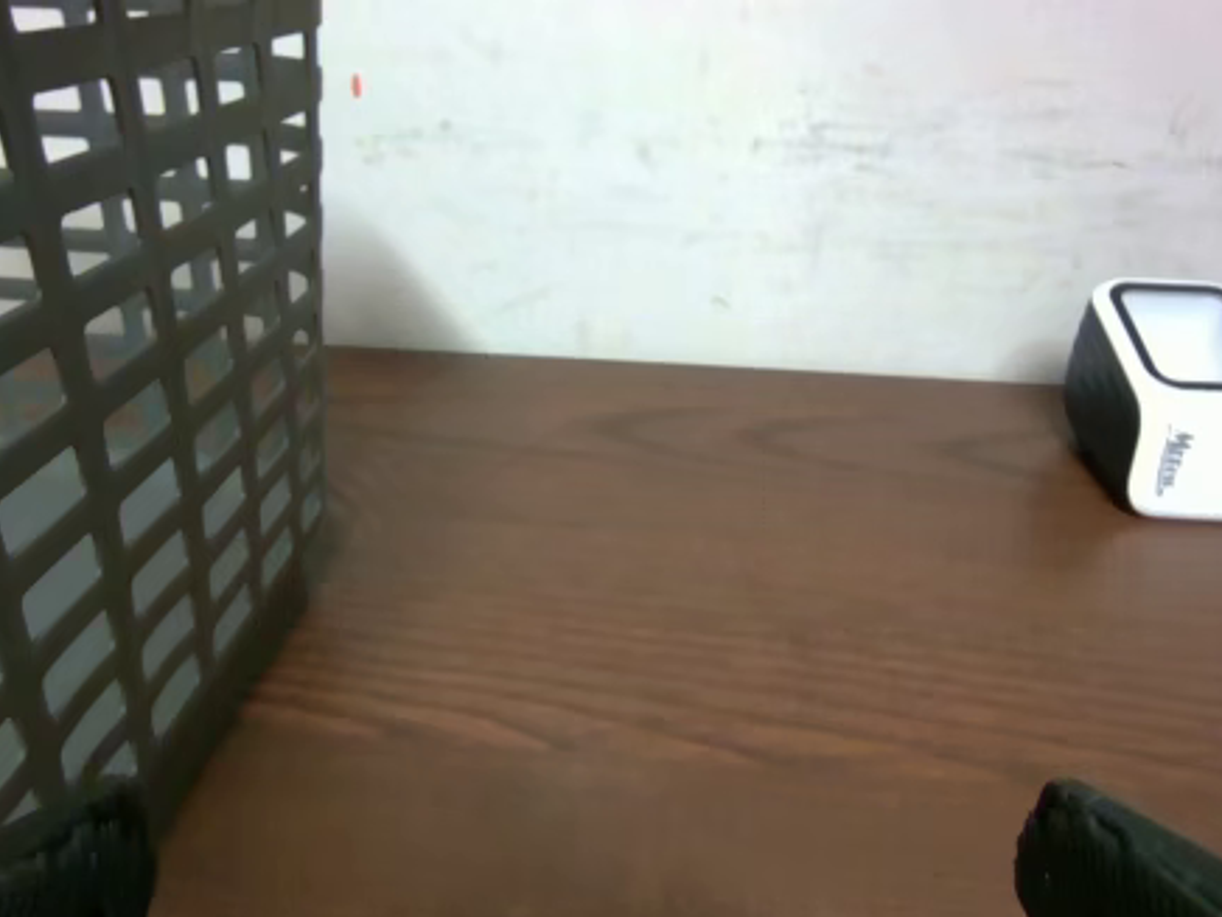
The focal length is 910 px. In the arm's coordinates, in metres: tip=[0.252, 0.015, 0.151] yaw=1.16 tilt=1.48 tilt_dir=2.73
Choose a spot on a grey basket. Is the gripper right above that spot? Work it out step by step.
Grey basket: pixel (105, 517)
Going straight down, the gripper lands: below the image
Error right in the image ≈ -0.111 m
Error up in the image ≈ 0.115 m
Image right, in the arm's axes = (cos(yaw), sin(yaw)) = (cos(1.16), sin(1.16)) = (0.399, 0.917)
Image up, in the arm's axes = (-sin(yaw), cos(yaw)) = (-0.917, 0.399)
Move = error right × image right + error up × image up = -0.111 × (0.399, 0.917) + 0.115 × (-0.917, 0.399) = (-0.150, -0.056) m
New position = tip + move = (0.252, 0.015) + (-0.150, -0.056) = (0.102, -0.041) m
Length of the move = √((-0.150)² + (-0.056)²) = 0.160 m
Lined up (within 0.02 m)? 0.160 ≥ 0.02, so no
